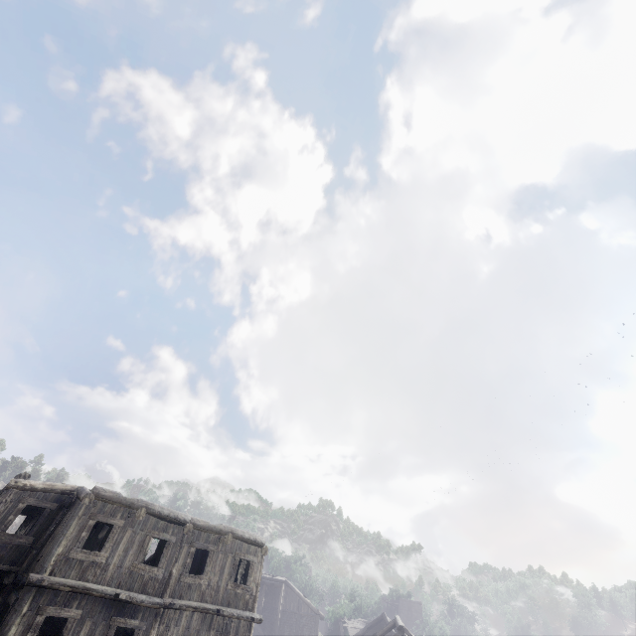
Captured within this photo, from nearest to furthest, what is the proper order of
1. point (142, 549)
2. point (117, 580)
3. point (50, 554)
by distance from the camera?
point (50, 554) → point (117, 580) → point (142, 549)

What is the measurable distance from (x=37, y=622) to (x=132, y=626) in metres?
3.09

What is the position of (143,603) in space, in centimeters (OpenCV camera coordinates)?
(-670, 1098, 1222)

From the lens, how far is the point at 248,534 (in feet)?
53.4

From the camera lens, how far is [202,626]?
43.4 feet

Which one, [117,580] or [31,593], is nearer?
[31,593]

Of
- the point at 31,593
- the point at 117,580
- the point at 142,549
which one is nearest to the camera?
the point at 31,593

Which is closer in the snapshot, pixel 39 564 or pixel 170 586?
pixel 39 564

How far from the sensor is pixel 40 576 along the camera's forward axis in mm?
10703

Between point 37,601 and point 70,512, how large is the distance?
2901mm

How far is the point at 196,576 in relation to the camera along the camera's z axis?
13852 mm

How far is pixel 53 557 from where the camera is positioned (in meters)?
11.2

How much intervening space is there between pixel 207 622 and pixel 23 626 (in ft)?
21.3

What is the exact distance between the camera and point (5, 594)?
11.4 metres

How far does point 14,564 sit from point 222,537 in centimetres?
767

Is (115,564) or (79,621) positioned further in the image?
(115,564)

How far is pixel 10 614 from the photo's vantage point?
10227 millimetres

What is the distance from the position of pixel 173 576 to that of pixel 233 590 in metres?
2.98

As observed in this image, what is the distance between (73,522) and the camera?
11961mm

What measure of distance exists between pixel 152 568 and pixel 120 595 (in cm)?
150

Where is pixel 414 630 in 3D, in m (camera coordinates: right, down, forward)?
(17.05, 55.01, 55.97)

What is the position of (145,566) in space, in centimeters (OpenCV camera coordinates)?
(-695, 1003, 1281)

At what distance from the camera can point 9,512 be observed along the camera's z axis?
1250 centimetres
